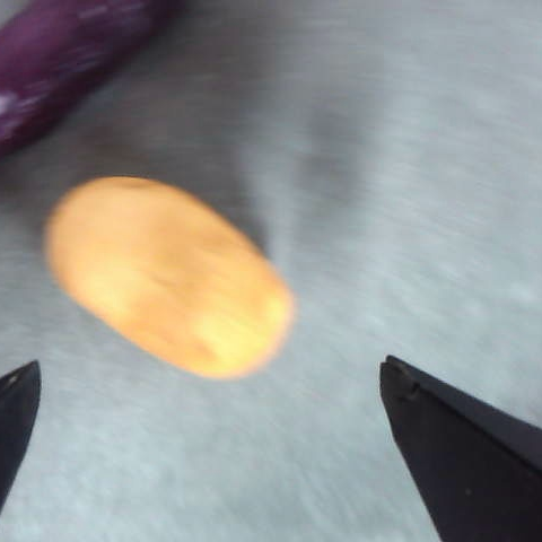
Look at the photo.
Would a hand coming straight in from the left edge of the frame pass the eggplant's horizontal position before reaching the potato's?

Yes.

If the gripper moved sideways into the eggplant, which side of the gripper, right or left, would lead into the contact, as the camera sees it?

Left.

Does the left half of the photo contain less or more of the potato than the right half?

More.

